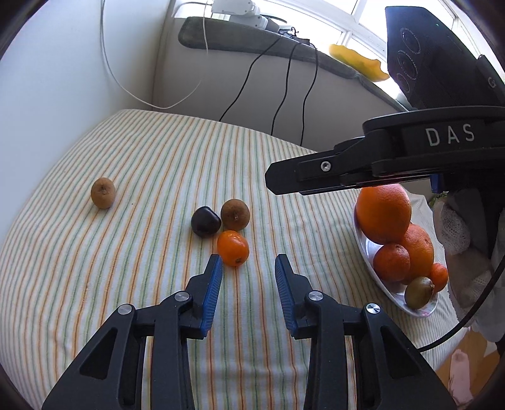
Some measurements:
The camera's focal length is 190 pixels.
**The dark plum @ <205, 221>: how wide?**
0.9in.

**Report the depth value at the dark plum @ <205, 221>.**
5.8in.

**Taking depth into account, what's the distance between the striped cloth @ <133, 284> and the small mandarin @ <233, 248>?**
3.1in.

